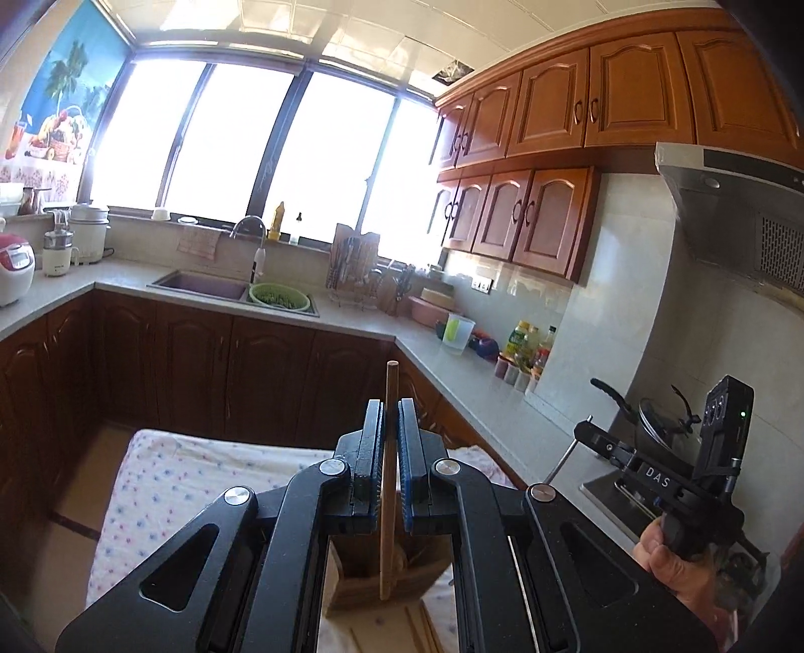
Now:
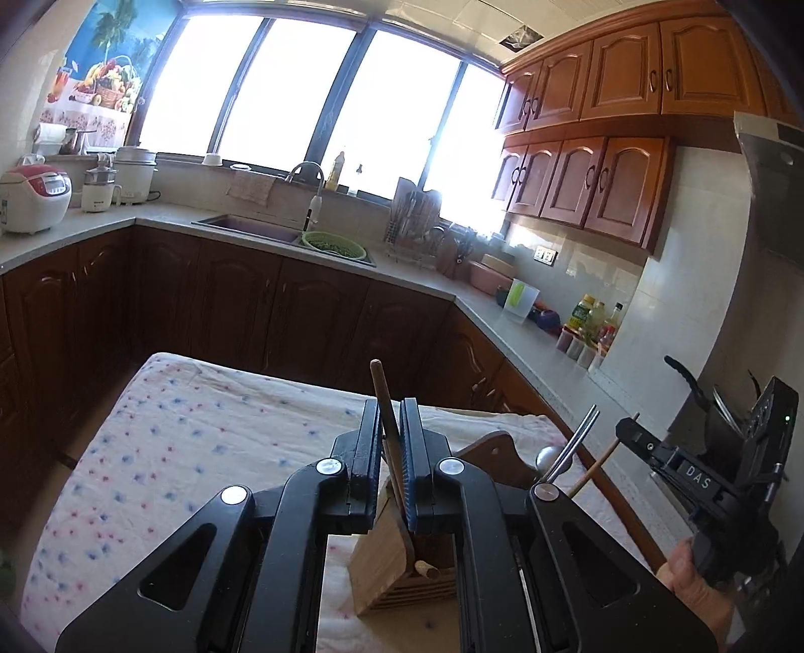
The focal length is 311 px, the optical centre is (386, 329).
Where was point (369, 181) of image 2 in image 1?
[308, 227]
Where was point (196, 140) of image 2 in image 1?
[144, 192]
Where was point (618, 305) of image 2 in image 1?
[552, 328]
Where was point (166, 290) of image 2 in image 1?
[129, 351]
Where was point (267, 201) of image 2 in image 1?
[215, 255]
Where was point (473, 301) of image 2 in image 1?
[413, 338]
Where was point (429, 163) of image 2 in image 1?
[366, 203]
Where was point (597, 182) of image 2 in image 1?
[523, 216]
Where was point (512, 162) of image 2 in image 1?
[445, 197]
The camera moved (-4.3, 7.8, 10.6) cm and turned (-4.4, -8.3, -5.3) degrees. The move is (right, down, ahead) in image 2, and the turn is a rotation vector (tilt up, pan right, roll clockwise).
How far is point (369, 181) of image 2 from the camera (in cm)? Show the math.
In image 1: (308, 227)
Lens distortion: too large to triangulate
Depth ≈ 169.8 cm
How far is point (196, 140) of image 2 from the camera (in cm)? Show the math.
In image 1: (144, 192)
Lens distortion: too large to triangulate
Depth ≈ 139.3 cm
